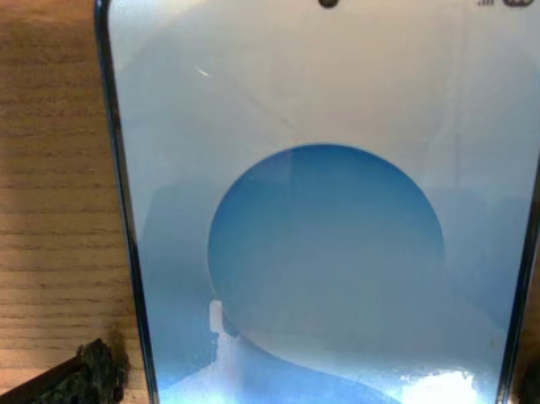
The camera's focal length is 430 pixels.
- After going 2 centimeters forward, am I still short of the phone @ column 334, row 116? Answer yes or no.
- no
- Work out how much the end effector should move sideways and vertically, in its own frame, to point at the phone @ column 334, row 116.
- right by 0.3 centimeters and up by 5.6 centimeters
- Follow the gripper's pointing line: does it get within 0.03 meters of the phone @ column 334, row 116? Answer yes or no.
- no
